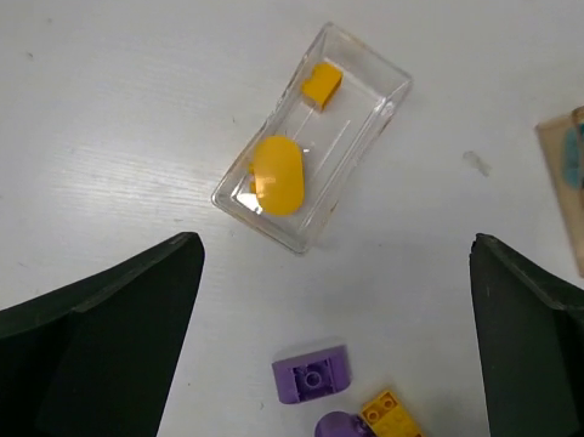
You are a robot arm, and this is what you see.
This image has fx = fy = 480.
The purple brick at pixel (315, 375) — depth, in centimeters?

About 39 cm.

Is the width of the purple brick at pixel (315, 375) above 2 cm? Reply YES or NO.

YES

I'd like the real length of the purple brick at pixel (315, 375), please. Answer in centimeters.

Probably 6 cm.

